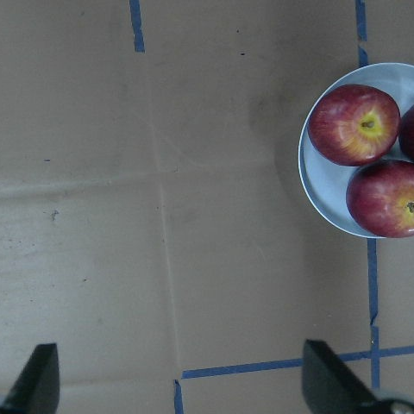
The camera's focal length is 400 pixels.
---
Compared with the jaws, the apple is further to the right in the image.
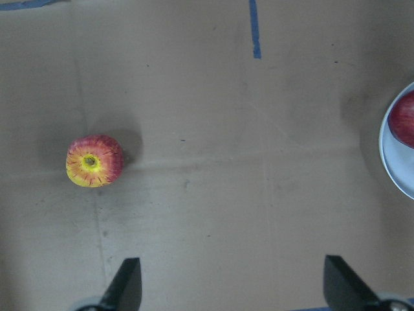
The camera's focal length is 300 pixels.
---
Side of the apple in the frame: left.
